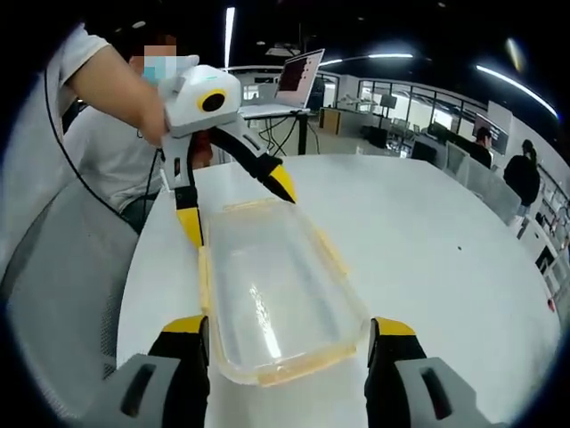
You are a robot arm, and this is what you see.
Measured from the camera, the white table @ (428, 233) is 30 cm away.
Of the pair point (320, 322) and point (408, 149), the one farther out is point (408, 149).
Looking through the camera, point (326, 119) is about 383 cm away.
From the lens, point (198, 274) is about 22 cm away.
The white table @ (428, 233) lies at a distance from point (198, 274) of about 42 cm.
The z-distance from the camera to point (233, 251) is 24 cm.
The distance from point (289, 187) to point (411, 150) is 470 cm.
